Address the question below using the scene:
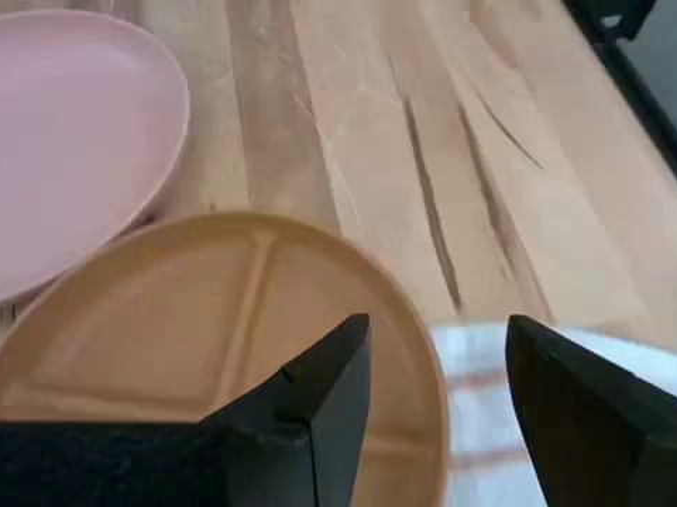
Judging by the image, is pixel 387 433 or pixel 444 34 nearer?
pixel 387 433

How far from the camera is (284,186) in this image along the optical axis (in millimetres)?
263

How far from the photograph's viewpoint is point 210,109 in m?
0.298

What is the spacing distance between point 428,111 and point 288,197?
10.4 cm

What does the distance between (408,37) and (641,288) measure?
225 millimetres

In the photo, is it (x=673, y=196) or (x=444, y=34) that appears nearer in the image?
(x=673, y=196)

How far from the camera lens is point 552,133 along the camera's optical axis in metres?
0.265

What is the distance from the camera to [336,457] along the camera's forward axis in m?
0.073

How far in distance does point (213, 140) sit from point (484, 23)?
0.209m

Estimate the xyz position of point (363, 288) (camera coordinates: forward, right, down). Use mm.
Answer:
(219, 12, 17)

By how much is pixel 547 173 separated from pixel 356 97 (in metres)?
0.128

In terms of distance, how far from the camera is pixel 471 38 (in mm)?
314

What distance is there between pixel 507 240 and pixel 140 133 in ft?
0.742

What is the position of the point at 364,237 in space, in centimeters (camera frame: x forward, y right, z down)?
(24.2, 1.4, -0.9)

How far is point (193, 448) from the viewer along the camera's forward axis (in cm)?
3.6

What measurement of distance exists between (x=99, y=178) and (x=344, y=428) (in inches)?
9.95

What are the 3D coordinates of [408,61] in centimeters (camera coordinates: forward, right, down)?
(30.7, 4.8, -13.1)

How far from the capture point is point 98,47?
32.5 cm

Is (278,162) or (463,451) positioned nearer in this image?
(463,451)

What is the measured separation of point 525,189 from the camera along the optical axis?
24.7 centimetres

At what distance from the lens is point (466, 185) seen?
25.2 centimetres
